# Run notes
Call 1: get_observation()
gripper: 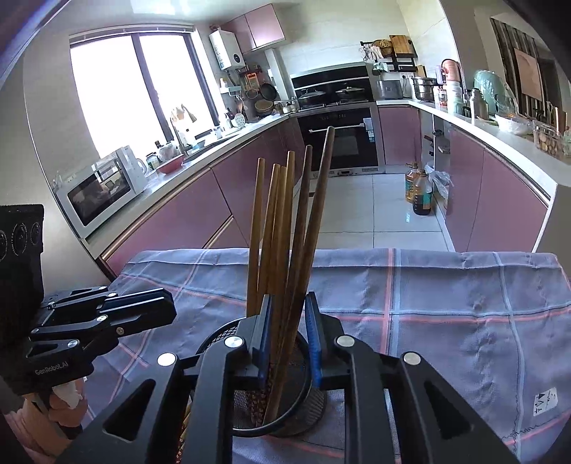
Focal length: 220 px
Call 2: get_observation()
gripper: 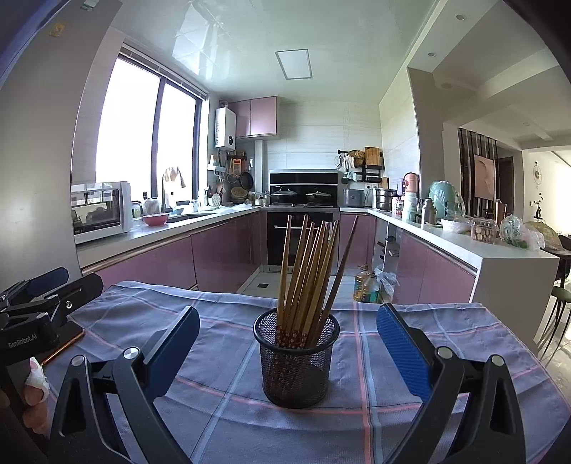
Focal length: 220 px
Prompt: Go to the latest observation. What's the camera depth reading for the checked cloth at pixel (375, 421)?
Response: approximately 164 mm

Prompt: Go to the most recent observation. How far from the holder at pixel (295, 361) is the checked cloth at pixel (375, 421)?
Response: approximately 120 mm

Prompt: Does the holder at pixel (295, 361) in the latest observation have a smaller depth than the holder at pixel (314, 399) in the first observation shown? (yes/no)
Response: no

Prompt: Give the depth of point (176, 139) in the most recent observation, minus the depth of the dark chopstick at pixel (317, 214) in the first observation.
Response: 1736 mm

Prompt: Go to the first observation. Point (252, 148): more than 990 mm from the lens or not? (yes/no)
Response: yes

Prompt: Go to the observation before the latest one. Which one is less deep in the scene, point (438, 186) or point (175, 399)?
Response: point (175, 399)

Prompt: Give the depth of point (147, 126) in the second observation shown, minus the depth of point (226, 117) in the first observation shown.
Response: -534 mm

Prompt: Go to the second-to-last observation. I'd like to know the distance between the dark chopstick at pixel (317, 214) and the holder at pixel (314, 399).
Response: approximately 143 mm

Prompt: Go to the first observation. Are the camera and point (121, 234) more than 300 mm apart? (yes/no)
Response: yes

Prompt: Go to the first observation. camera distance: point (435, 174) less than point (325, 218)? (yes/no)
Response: yes

